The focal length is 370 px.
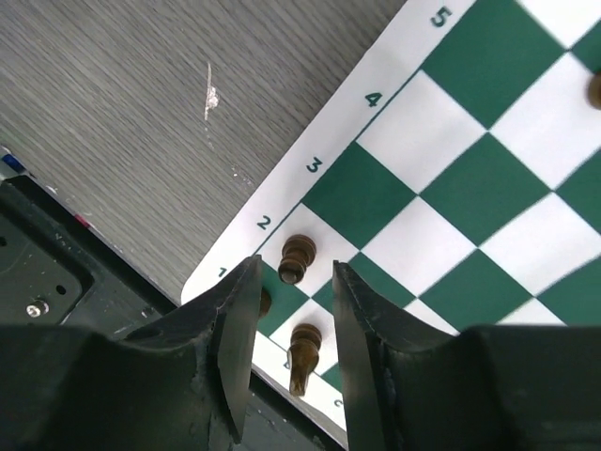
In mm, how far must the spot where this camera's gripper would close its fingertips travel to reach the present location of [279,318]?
57

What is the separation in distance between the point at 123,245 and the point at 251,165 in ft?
0.287

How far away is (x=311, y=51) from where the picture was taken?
14.6cm

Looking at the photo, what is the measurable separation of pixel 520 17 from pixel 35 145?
22.1 cm

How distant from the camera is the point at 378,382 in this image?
2.57 inches

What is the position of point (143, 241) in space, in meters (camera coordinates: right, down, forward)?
(-0.084, 0.008, 0.194)

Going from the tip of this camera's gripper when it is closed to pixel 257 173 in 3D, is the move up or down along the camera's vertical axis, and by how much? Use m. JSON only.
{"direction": "up", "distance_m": 0.042}

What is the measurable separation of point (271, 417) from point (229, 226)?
0.422 ft

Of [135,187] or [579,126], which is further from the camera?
[135,187]

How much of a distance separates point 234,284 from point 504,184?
11.6 centimetres

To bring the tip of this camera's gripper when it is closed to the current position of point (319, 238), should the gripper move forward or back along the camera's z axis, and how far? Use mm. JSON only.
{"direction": "forward", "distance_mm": 25}

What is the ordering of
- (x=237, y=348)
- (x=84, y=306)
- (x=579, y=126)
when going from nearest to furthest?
(x=237, y=348) → (x=579, y=126) → (x=84, y=306)

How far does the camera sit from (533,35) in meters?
0.131

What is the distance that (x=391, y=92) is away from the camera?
14.5 centimetres

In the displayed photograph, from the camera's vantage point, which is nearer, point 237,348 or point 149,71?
point 237,348

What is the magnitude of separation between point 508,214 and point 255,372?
0.159m

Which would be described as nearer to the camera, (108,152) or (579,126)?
(579,126)

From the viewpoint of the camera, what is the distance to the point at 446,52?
137mm

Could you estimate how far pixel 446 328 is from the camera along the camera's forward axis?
182 mm

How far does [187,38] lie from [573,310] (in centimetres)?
20.9

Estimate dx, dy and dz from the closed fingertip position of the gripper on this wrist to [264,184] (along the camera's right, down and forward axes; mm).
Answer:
(-14, -36, 20)

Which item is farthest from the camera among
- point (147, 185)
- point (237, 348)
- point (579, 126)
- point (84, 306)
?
point (84, 306)

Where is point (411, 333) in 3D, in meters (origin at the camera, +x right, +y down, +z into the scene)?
(0.023, 0.022, 0.076)

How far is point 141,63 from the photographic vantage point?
0.159 metres

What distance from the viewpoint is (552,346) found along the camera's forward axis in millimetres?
34

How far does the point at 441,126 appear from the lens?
147 millimetres

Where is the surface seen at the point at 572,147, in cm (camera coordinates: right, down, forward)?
(10.5, -3.0, 14.1)
